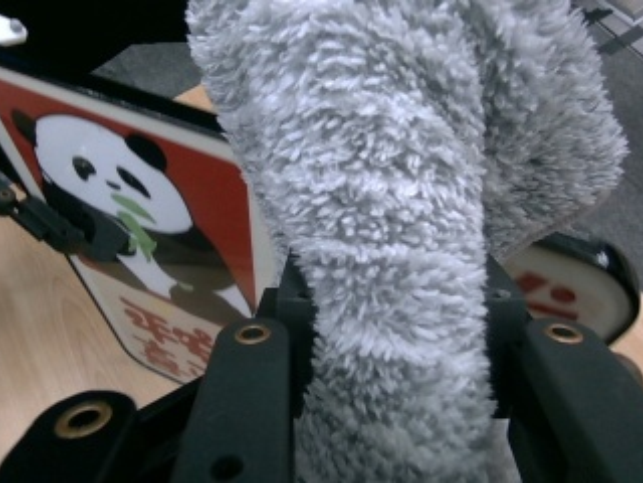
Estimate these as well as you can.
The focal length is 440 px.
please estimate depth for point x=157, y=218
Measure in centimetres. 22.7
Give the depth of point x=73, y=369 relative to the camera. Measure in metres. 0.427
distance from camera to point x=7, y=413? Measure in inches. 16.4
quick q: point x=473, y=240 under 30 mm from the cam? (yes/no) no
